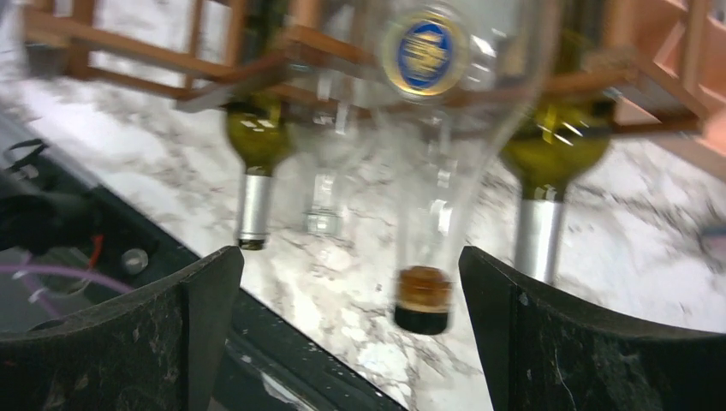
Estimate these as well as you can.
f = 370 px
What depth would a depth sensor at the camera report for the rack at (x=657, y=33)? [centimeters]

approx. 30.5 cm

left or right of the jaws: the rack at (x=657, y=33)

right

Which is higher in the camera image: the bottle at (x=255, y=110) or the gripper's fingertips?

the bottle at (x=255, y=110)

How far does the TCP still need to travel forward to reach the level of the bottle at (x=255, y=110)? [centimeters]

approx. 19.8 cm

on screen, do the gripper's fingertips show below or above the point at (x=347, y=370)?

above

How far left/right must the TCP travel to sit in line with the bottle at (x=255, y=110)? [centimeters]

9.2 cm to the left

